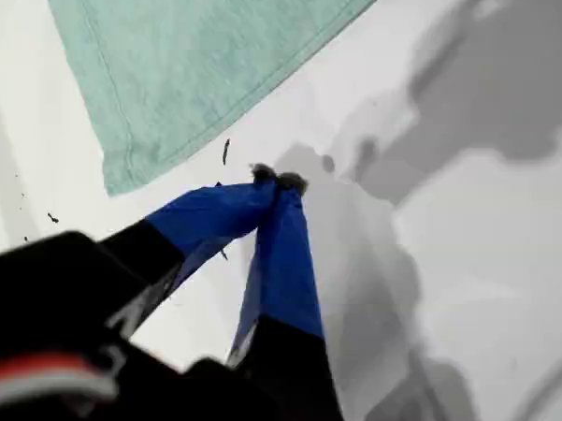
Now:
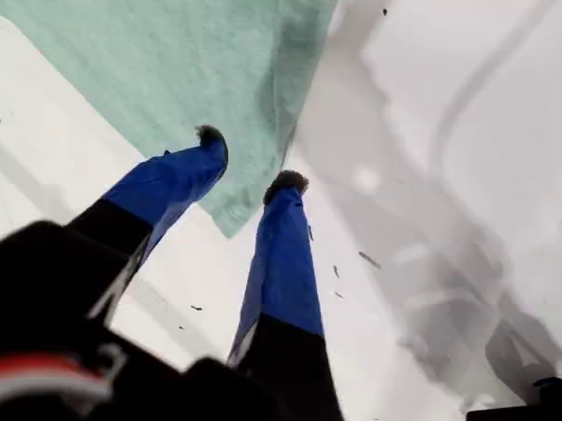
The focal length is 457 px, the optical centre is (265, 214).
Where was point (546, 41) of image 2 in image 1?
out of view
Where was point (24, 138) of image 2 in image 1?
out of view
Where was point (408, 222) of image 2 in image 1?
[336, 204]
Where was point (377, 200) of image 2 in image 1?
[310, 161]
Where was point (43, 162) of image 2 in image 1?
out of view
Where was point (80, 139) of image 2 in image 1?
out of view
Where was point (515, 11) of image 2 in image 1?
out of view
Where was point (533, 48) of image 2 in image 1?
out of view
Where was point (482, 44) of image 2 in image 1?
out of view
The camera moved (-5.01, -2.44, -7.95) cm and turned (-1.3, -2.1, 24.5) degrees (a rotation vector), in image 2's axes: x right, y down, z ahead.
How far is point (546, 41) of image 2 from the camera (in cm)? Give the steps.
In image 1: out of view, so can't triangulate
Depth by eye ≈ 19.2 cm
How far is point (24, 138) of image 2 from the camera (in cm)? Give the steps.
In image 1: out of view, so can't triangulate
Depth by eye ≈ 39.9 cm
